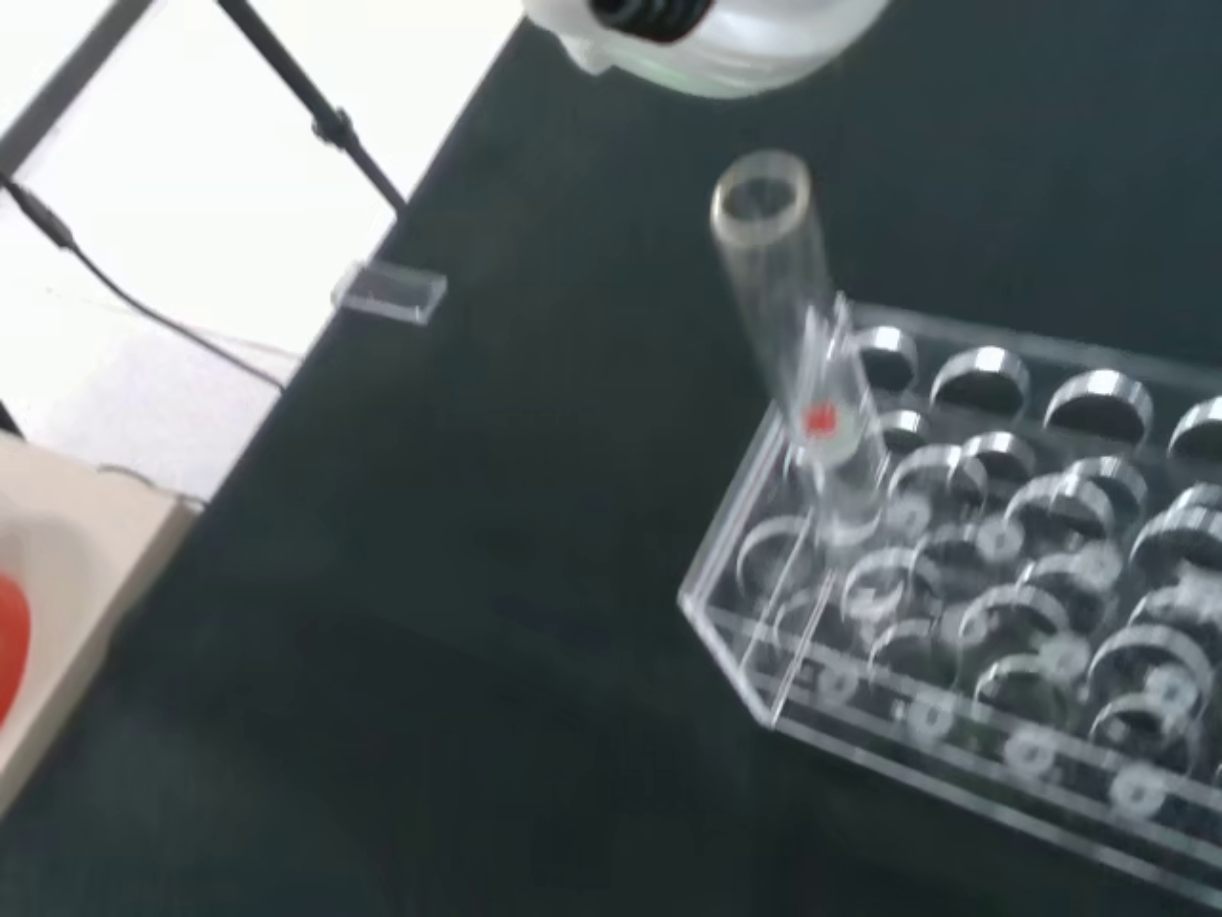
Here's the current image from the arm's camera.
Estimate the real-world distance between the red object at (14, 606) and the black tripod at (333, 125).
745 millimeters.

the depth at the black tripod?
1063 millimeters.

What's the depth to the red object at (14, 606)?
410 millimeters.

